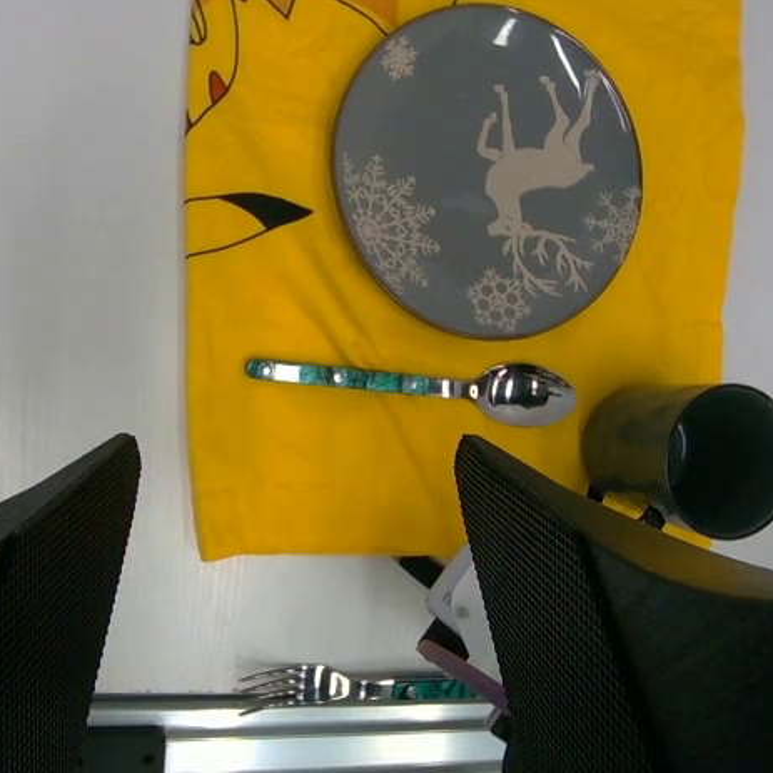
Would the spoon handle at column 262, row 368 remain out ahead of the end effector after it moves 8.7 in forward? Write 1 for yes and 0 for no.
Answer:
0
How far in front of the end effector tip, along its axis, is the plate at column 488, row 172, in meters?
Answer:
0.292 m
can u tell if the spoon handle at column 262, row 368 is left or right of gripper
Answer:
left
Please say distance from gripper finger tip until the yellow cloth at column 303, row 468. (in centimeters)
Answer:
25.7 cm
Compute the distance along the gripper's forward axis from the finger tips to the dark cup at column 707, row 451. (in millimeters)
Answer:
157 mm
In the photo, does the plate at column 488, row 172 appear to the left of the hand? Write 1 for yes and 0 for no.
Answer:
0
